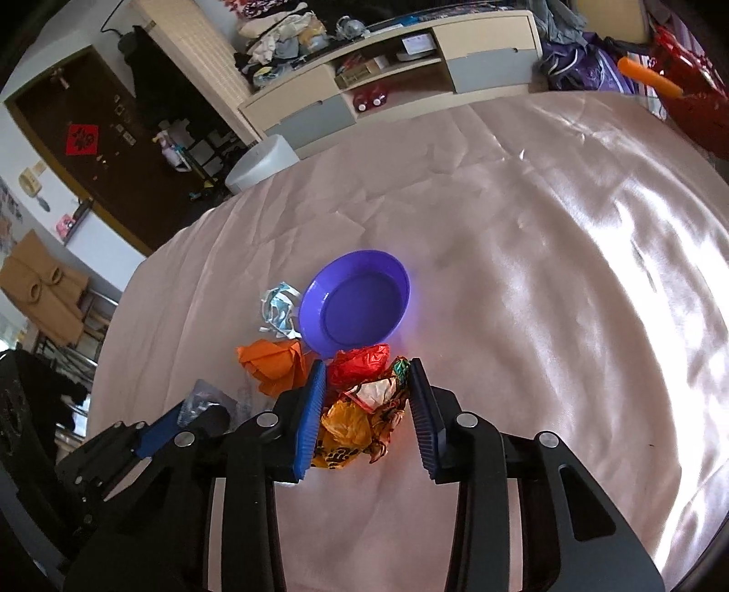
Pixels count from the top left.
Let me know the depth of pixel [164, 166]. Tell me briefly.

Around 172.5 cm.

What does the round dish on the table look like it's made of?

It looks like it is made of plastic.

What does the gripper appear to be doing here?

Picking up crumpled wrappers

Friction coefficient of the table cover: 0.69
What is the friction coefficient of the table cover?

It is 0.69

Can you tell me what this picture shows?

A black gripper reaches around colourful crumpled wrappers next to a small purple bowl on a table with a shiny pinkish cover, with a cluttered room behind it.

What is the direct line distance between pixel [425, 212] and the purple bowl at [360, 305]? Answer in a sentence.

They're about 8.9 cm apart.

